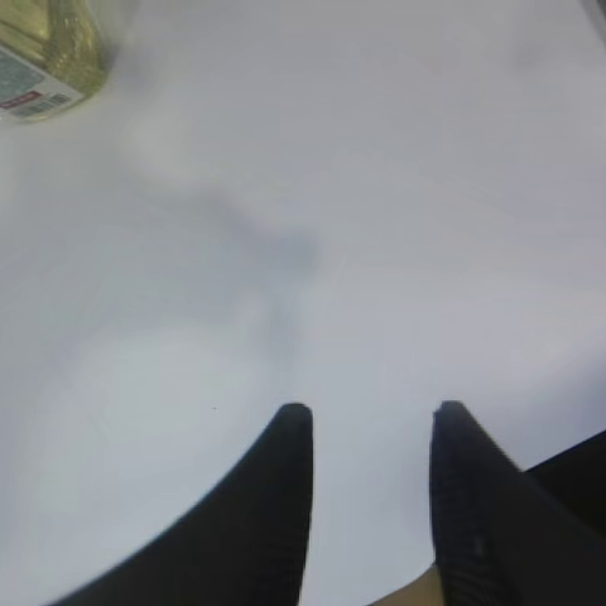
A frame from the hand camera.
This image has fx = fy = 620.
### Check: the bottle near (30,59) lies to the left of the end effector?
yes

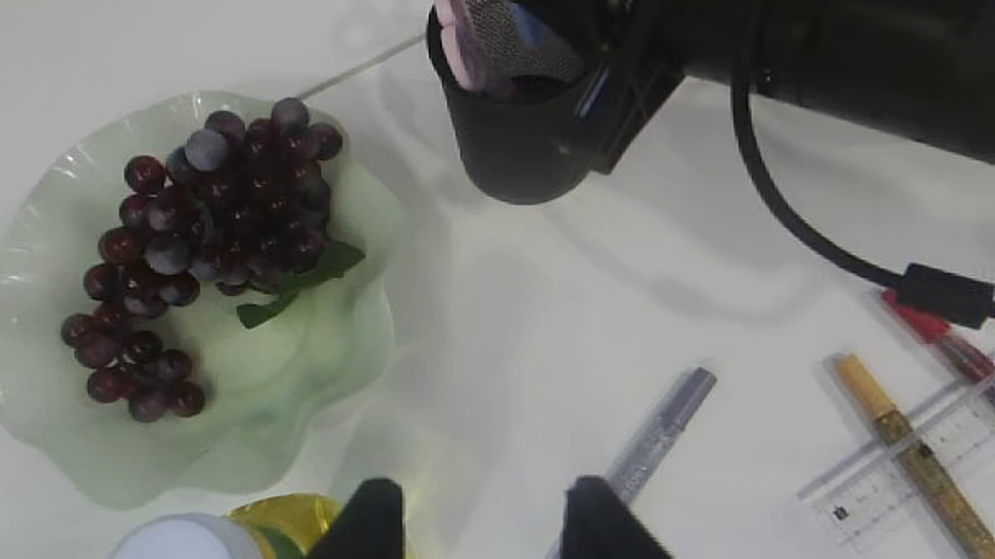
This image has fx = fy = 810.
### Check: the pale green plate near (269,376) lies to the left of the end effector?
yes

